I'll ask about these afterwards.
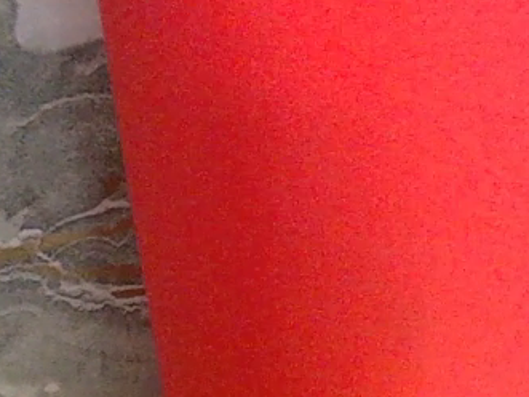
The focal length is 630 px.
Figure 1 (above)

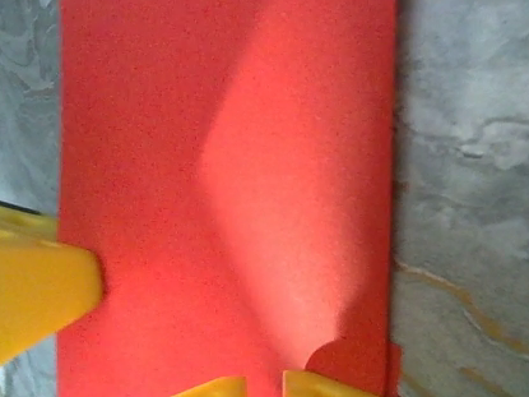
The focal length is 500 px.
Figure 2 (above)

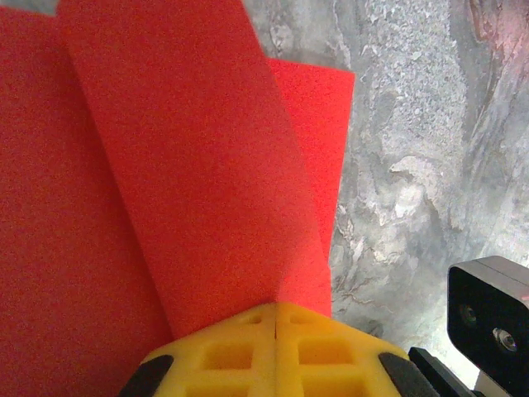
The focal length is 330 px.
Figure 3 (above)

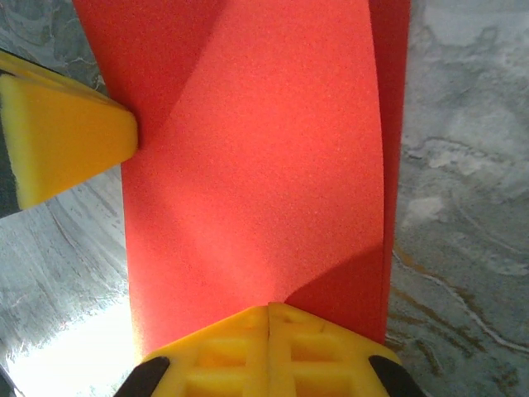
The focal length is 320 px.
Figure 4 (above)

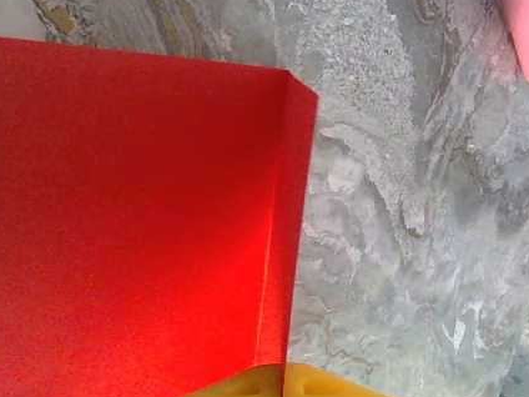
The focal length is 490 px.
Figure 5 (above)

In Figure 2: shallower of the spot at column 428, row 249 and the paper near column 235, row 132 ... the spot at column 428, row 249
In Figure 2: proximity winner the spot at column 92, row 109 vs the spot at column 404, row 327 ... the spot at column 404, row 327
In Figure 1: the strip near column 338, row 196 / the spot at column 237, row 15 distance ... 1.0 inches
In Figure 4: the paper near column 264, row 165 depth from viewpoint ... 3.4 inches
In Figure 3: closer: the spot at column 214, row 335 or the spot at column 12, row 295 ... the spot at column 12, row 295
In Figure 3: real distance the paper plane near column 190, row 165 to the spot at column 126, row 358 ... 1.6 inches
